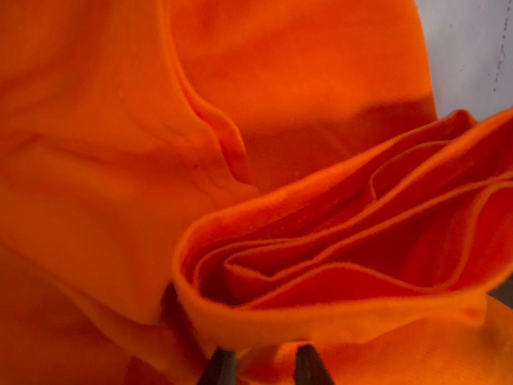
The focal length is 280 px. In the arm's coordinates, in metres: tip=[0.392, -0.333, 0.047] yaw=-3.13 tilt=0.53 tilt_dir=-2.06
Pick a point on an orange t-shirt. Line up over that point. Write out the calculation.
Orange t-shirt: pixel (54, 75)
Going straight down, the gripper lands at: (269, 359)
Error right in the picture ≈ -0.066 m
Error up in the picture ≈ 0.087 m
Picture right, in the arm's axes = (cos(yaw), sin(yaw)) = (cos(-3.13), sin(-3.13)) = (-1.000, -0.012)
Picture up, in the arm's axes = (-sin(yaw), cos(yaw)) = (0.012, -1.000)
Move = error right * picture right + error up * picture up = -0.066 * (-1.000, -0.012) + 0.087 * (0.012, -1.000) = (0.067, -0.086) m
Goal = tip + move = (0.392, -0.333) + (0.067, -0.086) = (0.459, -0.419) m
Length of the move = sqrt(0.067^2 + (-0.086)^2) = 0.109 m
Lined up before the move (within 0.02 m)? 0.109 >= 0.02, so no
